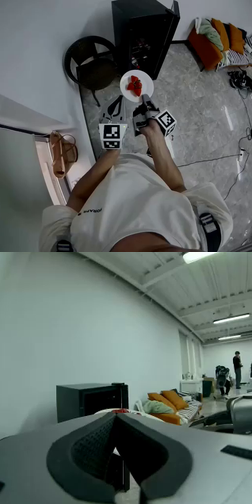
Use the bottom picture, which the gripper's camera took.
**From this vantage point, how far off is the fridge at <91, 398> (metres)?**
Around 1.009 metres

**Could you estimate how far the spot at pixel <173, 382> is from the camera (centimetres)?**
Around 302.4 centimetres

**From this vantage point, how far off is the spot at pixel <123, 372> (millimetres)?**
Around 1710 millimetres

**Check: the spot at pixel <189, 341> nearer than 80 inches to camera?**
No

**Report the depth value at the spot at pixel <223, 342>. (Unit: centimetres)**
Around 496.2 centimetres

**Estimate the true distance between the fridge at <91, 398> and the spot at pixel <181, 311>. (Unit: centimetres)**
Around 350.5 centimetres

